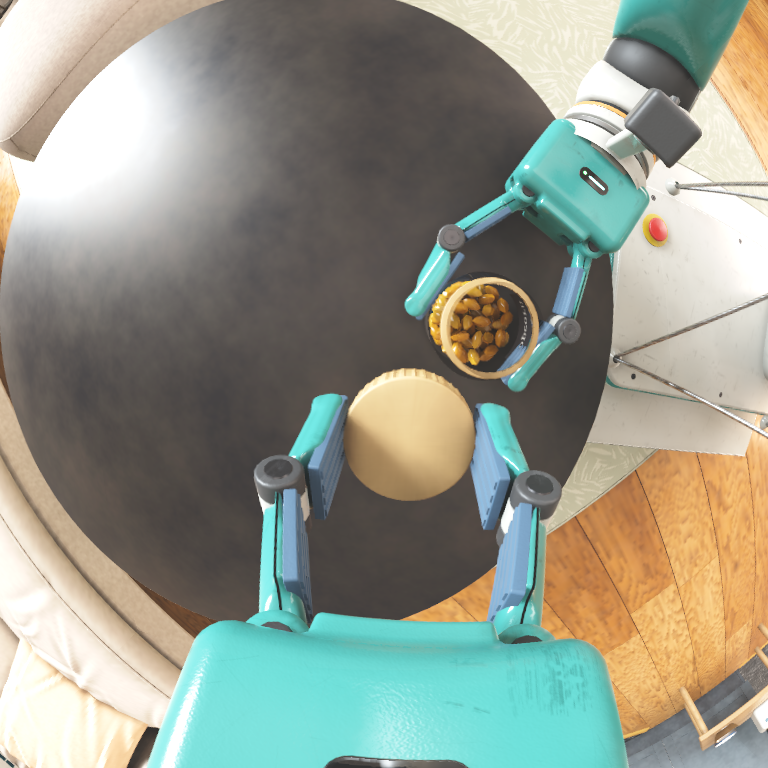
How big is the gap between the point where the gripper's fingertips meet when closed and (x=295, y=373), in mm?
159

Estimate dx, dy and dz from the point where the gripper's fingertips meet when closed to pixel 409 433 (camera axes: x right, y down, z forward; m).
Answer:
(0.000, -0.004, -0.001)

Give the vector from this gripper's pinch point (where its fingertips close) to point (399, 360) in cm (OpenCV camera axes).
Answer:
(0.2, -4.0, 12.9)

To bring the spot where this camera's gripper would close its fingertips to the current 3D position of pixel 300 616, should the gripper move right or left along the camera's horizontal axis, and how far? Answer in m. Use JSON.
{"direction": "left", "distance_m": 0.028}

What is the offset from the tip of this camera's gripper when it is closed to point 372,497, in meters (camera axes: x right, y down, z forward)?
(-0.019, 0.071, 0.155)

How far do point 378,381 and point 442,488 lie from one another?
4.9cm

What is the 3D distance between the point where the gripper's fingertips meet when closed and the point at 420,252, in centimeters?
16.1

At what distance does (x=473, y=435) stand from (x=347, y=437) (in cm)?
4.7

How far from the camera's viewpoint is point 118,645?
459 millimetres

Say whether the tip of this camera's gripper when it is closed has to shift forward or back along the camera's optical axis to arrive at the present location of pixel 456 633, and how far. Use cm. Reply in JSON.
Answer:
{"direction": "back", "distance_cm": 8.3}

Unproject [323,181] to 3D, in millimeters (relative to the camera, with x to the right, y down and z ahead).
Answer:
(-45, -149, 237)

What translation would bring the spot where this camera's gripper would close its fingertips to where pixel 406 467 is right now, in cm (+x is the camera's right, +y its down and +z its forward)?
(-0.1, 0.9, 0.2)

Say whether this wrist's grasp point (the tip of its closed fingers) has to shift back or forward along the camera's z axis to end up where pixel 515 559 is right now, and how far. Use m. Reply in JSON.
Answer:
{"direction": "back", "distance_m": 0.060}

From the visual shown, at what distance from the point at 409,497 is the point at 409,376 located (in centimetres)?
4.9

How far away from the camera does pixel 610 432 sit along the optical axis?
0.504m

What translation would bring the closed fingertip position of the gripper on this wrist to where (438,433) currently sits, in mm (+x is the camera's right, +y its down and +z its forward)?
(11, -4, -1)

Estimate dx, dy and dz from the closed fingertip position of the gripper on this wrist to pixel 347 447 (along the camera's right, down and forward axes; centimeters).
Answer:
(-2.3, 0.2, 0.2)

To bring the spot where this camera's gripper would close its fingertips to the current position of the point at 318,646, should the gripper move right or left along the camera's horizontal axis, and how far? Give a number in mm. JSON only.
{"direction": "left", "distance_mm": 19}

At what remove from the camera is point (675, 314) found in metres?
0.395

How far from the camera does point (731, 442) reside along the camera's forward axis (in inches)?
19.21
